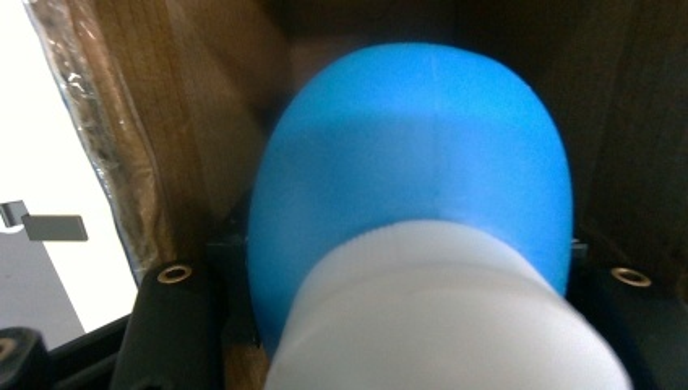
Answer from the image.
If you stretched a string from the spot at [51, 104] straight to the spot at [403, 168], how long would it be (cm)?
Best guess: 26.0 centimetres.
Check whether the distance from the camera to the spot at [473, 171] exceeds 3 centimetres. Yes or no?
Yes
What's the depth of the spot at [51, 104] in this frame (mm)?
About 227 millimetres from the camera.
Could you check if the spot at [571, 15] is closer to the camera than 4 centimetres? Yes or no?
No
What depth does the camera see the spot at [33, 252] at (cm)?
Estimated at 27.5 centimetres.
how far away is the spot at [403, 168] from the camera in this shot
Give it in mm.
The spot at [403, 168] sits about 72 millimetres away.
